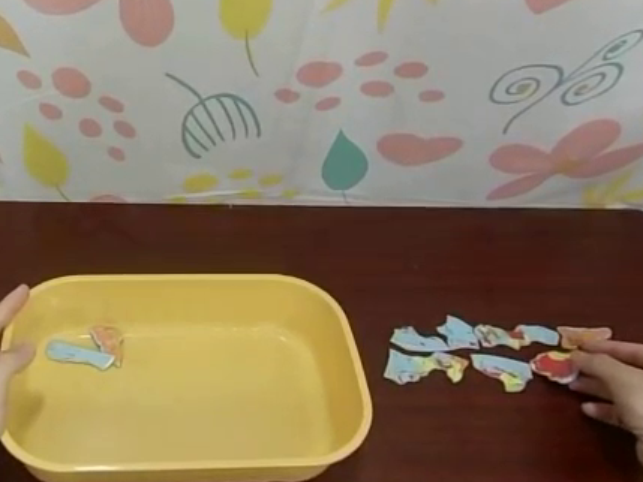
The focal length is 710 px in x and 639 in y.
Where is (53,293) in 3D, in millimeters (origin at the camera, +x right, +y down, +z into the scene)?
(-197, 44, 502)

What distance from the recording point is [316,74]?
55.2cm

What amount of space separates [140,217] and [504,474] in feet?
1.260

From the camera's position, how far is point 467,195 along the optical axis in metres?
0.725

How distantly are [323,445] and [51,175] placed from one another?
0.344 metres

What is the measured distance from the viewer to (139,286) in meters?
0.562

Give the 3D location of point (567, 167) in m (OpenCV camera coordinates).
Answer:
(0.215, -0.074, 0.689)

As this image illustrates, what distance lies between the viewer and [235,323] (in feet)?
1.878

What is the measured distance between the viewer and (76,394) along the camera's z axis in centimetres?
50.8

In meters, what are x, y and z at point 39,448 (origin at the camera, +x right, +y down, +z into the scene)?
(-0.196, 0.162, 0.476)

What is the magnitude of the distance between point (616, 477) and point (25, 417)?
0.424 m

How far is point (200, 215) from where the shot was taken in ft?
2.281

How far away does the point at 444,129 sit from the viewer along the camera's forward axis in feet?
2.031

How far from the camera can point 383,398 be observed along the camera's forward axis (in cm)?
57.4

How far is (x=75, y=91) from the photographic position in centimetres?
52.5

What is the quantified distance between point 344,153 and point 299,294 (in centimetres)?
14.9
